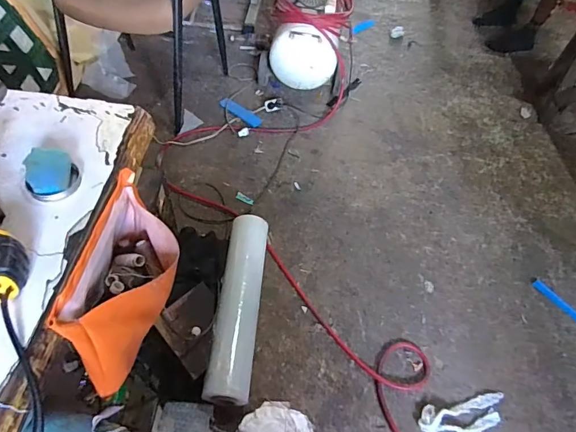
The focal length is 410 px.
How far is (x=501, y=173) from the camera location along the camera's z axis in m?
1.60

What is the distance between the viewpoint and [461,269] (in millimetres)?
1322

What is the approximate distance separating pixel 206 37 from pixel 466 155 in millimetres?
1393

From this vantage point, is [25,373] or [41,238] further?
[41,238]

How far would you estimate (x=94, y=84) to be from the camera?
177.5cm

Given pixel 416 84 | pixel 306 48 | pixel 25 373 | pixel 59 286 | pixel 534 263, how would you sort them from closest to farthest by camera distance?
1. pixel 25 373
2. pixel 59 286
3. pixel 534 263
4. pixel 306 48
5. pixel 416 84

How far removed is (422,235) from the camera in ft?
4.59

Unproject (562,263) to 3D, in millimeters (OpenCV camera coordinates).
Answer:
(891, 151, 1372)

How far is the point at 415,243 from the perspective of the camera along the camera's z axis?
4.530ft

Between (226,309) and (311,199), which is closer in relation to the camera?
(226,309)

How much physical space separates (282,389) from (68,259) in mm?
809

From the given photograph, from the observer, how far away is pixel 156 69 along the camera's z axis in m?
1.99

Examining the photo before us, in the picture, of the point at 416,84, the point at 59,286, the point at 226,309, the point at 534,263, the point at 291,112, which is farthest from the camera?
the point at 416,84

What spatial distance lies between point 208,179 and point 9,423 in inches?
47.09

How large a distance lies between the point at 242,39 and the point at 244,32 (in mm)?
60

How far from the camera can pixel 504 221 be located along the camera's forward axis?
1466mm

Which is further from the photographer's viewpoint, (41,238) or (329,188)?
(329,188)

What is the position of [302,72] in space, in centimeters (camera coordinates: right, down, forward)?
(6.0, -58.7, 164.3)

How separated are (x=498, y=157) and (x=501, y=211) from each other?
272mm

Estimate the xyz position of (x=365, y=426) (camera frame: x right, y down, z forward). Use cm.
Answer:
(19.0, 51.4, 105.1)

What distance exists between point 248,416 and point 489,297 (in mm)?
783

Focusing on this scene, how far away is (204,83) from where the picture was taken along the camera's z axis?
185.8 centimetres

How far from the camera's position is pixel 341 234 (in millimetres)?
1385
